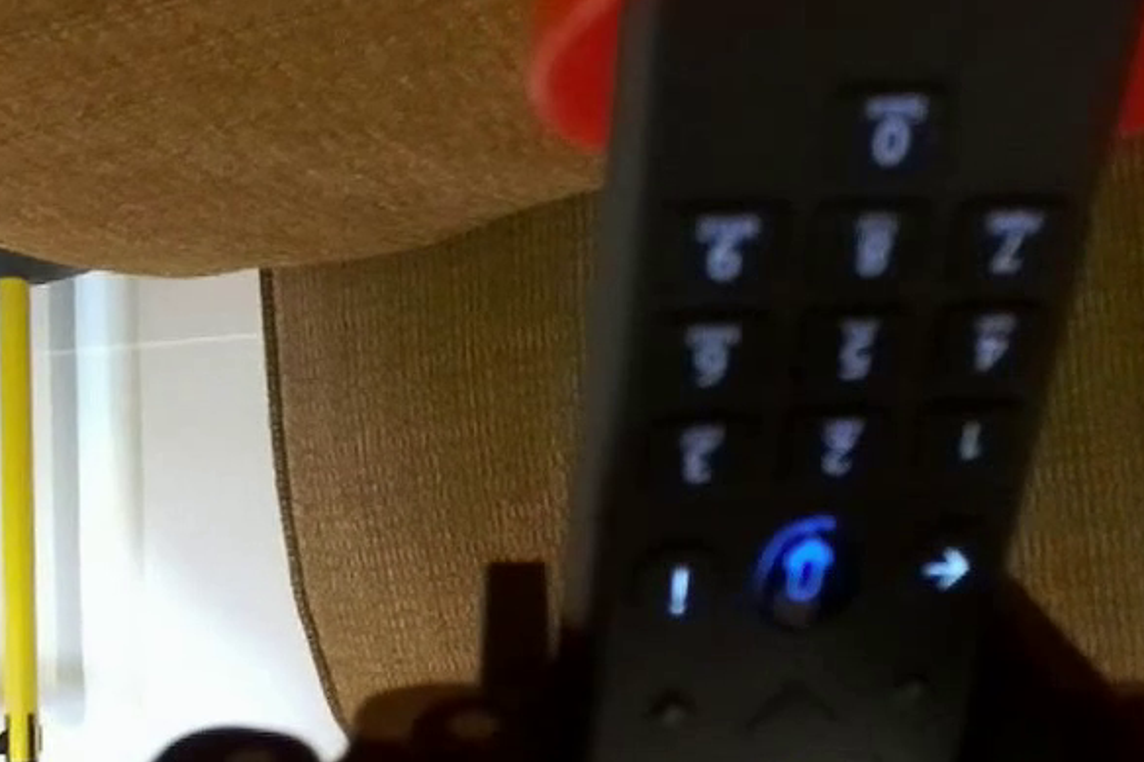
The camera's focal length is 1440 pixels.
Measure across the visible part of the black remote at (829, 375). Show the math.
Physical span ≈ 4.4 cm
Edges: (592, 317), (1035, 427)
Span in the image = √((1035 − 592)² + (427 − 317)²) = 456 px
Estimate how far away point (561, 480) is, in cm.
54.6
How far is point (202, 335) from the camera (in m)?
2.690
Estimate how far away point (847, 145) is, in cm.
12.3
